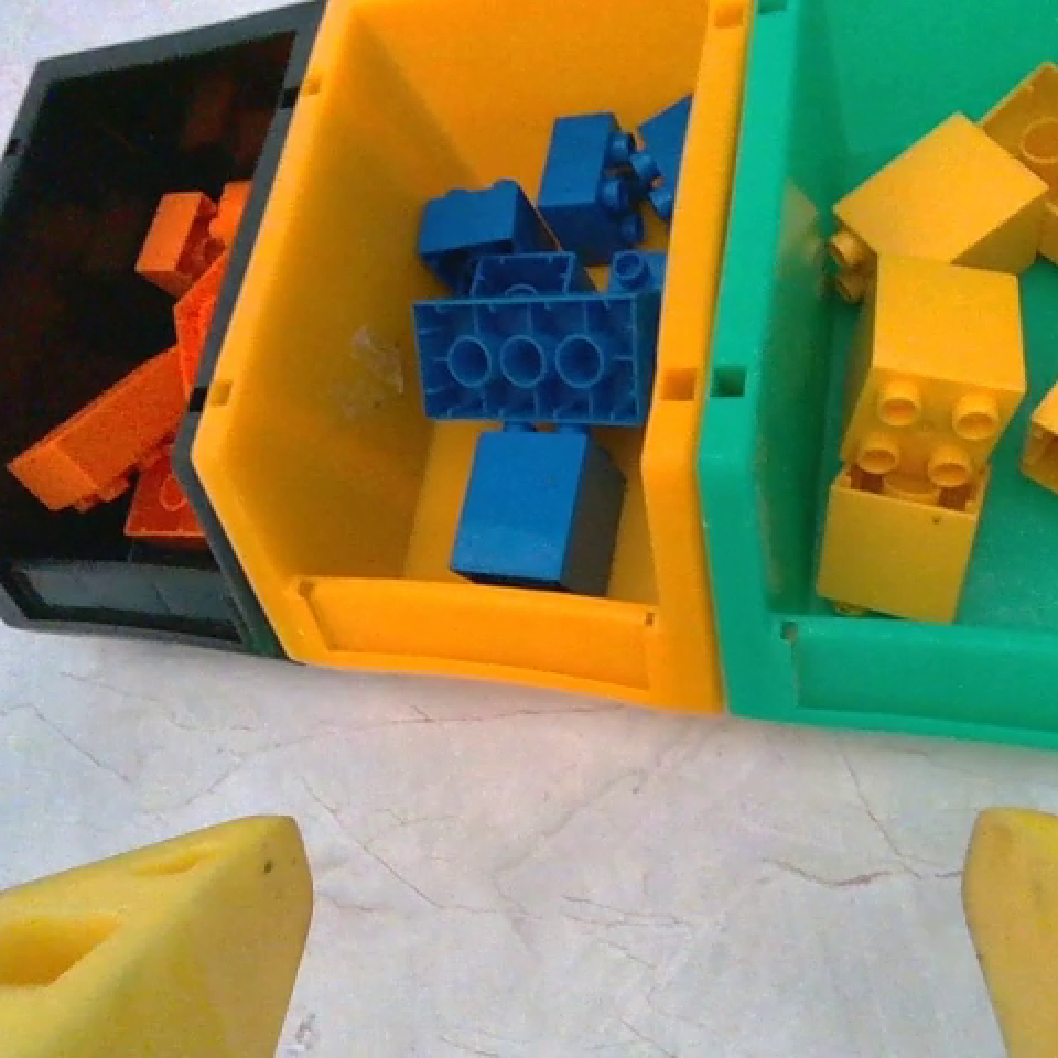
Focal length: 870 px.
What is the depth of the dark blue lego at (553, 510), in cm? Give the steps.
True size ≈ 4.1 cm
Opposite edges: (465, 496), (617, 521)
Size in pixels = √((617 − 465)² + (521 − 496)²) = 154 px
Depth = focal length × true size / size in pixels = 870 × 4.1 / 154 = 23.2 cm
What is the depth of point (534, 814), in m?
0.23
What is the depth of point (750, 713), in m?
0.19
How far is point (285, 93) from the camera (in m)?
0.23
